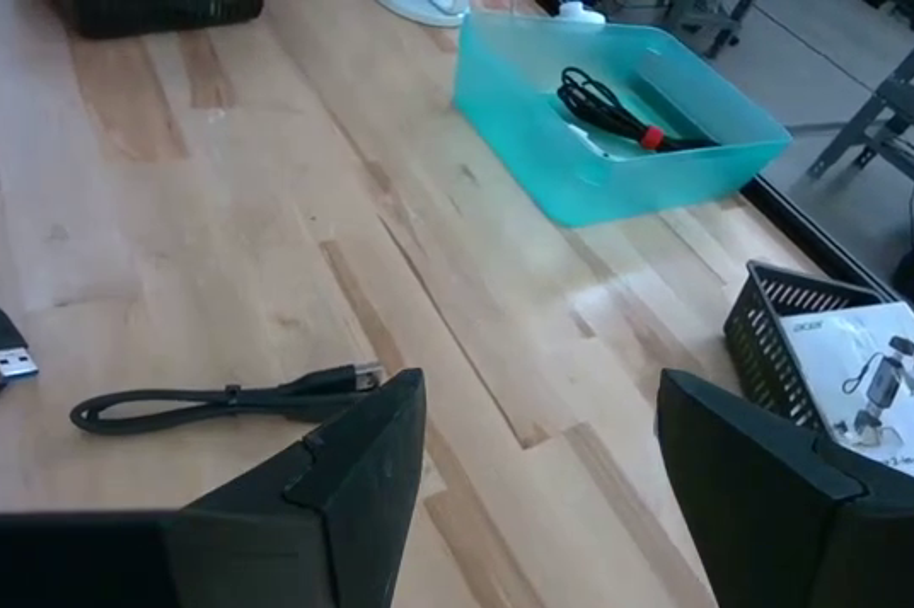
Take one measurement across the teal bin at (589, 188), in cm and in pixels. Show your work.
Actual size ≈ 27.5 cm
Edges: (464, 113), (789, 144)
Apparent size = √((789 - 464)² + (144 - 113)²) = 326 px
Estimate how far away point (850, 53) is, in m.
4.001
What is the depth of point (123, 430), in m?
0.211
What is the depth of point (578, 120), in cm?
51.1
